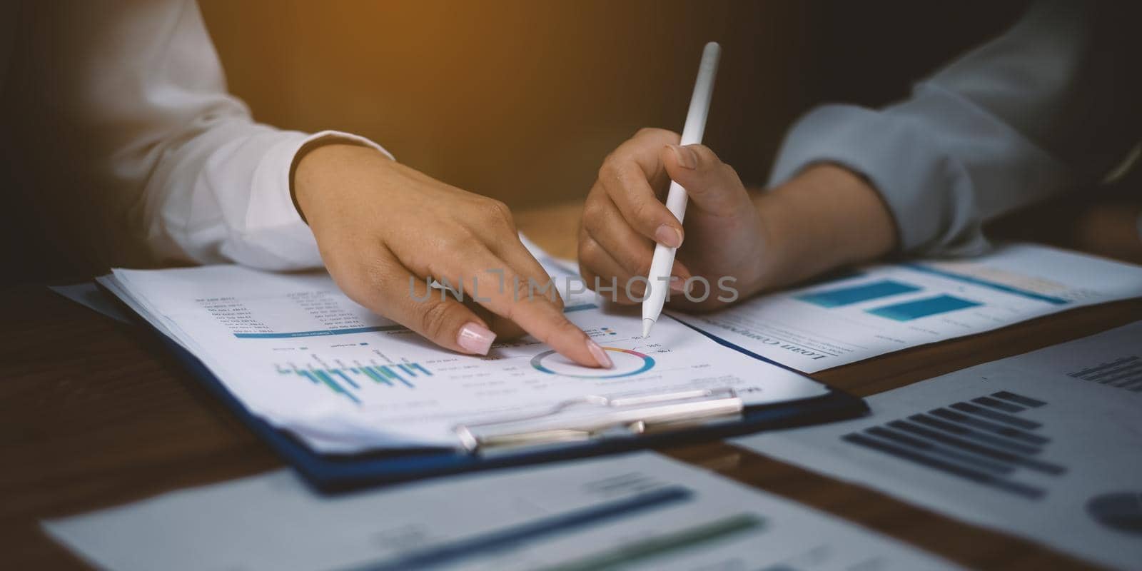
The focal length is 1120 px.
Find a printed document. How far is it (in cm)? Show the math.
Position in the image: (405, 371)
Edge pixels: (102, 280), (821, 394)
Apparent span = √((821 − 102)² + (394 − 280)²) = 728 px
Real span ≈ 34.6 cm
Depth = focal length × real span / apparent span = 1120 × 34.6 / 728 = 53.2 cm
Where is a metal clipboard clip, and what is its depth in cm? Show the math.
Position in the image: (602, 418)
Edge pixels: (458, 437), (741, 402)
Apparent span = √((741 − 458)² + (437 − 402)²) = 285 px
Real span ≈ 11.9 cm
Depth = focal length × real span / apparent span = 1120 × 11.9 / 285 = 46.8 cm
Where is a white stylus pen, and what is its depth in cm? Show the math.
Position in the image: (677, 190)
Edge pixels: (645, 336), (714, 41)
Apparent span = √((714 − 645)² + (336 − 41)²) = 303 px
Real span ≈ 17.1 cm
Depth = focal length × real span / apparent span = 1120 × 17.1 / 303 = 63.2 cm
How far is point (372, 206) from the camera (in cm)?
59.3
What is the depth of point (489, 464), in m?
0.427
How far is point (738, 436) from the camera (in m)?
0.473
